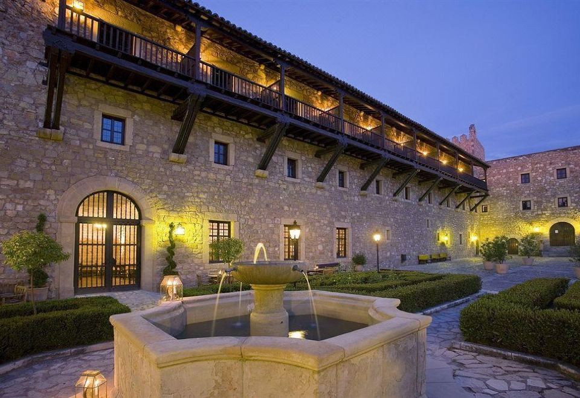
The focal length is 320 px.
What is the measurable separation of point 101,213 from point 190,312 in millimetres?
6288

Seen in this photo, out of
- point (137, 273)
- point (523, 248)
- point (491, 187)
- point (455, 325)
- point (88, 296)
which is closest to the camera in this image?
point (455, 325)

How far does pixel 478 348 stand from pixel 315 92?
13.5 metres

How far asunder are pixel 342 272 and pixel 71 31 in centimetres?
1292

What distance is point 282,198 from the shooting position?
45.0ft

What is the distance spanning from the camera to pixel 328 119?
15.0 metres

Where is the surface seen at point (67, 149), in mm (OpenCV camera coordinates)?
(-6128, -1372, 8789)

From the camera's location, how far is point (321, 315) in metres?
5.47

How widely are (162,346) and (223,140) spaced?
33.2 ft

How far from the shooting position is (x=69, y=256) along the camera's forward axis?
8227 millimetres

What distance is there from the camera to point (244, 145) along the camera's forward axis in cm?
1267

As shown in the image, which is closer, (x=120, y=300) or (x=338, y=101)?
(x=120, y=300)

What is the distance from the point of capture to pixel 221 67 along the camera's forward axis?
12461 mm

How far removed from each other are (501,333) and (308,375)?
14.6 ft

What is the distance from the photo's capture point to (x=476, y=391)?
3.94 meters

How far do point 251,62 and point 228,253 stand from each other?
810 centimetres

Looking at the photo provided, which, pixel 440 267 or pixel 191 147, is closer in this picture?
pixel 191 147

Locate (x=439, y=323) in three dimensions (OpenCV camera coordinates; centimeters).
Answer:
(331, 276, 707)

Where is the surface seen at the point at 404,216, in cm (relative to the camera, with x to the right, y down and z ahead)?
(744, 116, 2075)

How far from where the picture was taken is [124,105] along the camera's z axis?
9.87m

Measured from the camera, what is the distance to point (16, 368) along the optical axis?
15.5ft

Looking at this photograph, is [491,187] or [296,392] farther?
[491,187]

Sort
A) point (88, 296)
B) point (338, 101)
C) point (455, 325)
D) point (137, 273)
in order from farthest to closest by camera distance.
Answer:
point (338, 101)
point (137, 273)
point (88, 296)
point (455, 325)
